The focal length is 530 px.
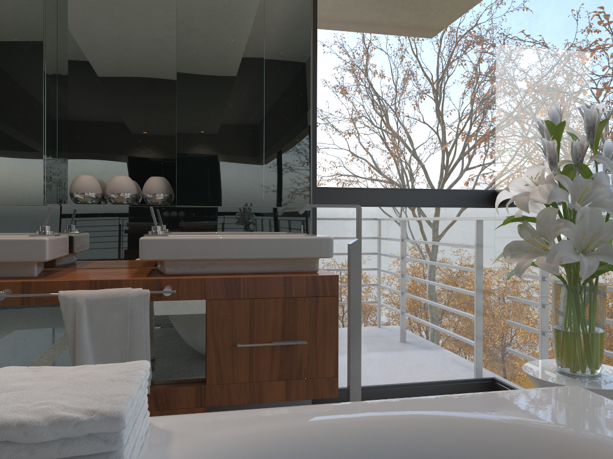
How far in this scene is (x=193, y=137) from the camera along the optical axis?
7.82 feet

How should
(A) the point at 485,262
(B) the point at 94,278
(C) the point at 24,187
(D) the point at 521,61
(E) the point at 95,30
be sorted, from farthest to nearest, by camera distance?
(A) the point at 485,262 → (D) the point at 521,61 → (E) the point at 95,30 → (C) the point at 24,187 → (B) the point at 94,278

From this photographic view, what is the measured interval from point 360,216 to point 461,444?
1.31m

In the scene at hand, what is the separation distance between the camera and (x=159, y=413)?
1929mm

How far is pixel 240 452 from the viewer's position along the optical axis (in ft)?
3.25

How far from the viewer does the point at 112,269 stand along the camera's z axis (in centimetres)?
229

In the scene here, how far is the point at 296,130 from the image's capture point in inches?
98.7

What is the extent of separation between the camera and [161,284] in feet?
6.33

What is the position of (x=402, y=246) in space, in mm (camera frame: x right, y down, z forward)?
(1494, 348, 8257)

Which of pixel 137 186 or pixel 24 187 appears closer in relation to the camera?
pixel 24 187

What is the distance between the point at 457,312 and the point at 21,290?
6775mm

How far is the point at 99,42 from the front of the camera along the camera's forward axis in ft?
8.26

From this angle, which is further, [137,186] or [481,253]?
[481,253]

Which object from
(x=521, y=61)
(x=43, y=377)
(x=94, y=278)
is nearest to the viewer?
(x=43, y=377)

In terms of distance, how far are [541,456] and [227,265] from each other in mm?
1341

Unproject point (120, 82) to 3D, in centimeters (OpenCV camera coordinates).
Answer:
(-89, -68, 254)

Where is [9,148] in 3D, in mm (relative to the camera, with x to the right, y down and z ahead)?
(-1244, -317, 2222)

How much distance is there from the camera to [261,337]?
201 cm

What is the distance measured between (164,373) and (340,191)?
116cm

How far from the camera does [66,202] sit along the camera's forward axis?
249cm

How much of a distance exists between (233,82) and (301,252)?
2.90ft

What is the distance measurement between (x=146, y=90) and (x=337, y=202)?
1.07 m

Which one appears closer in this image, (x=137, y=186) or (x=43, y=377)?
(x=43, y=377)
